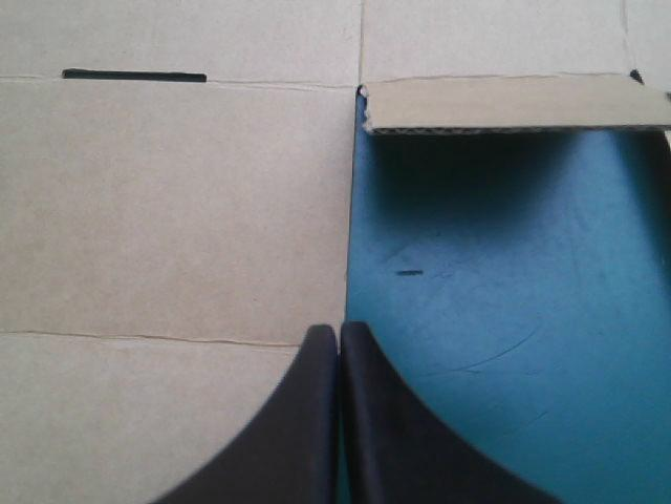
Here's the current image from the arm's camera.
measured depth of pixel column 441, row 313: 7.2 in
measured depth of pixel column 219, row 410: 7.1 in
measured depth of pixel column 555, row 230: 7.4 in
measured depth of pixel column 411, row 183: 7.6 in
